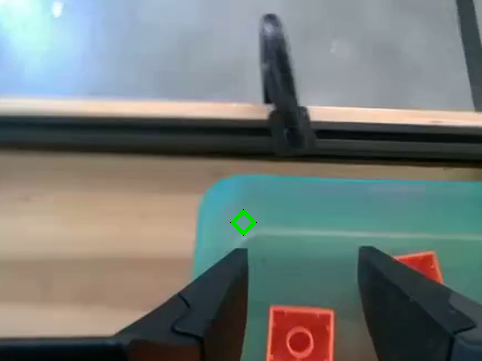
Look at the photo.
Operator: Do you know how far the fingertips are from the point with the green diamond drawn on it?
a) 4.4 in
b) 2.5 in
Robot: a)
